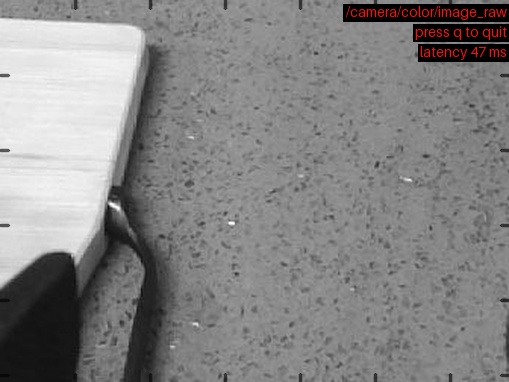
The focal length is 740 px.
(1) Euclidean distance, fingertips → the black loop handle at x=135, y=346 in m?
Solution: 0.137 m
